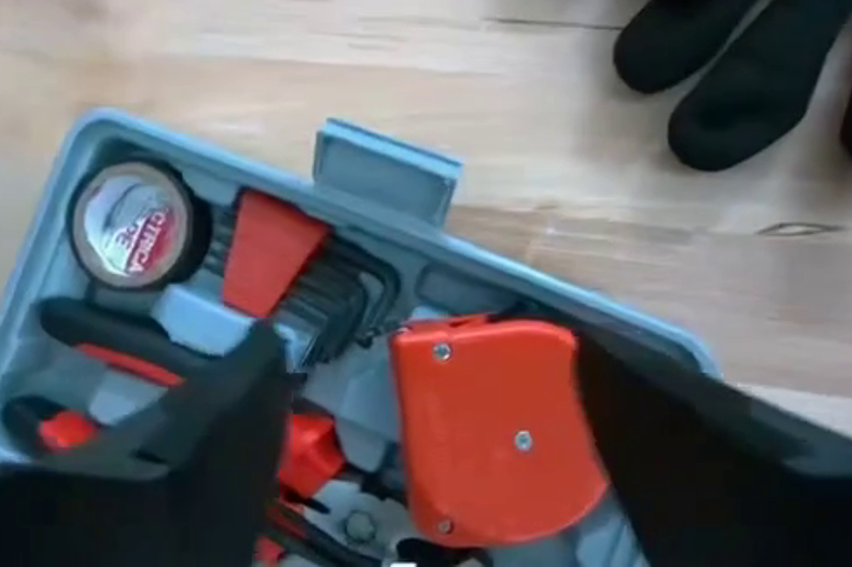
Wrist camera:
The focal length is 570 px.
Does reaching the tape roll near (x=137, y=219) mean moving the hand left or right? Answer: left
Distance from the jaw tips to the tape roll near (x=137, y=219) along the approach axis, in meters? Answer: approx. 0.078 m
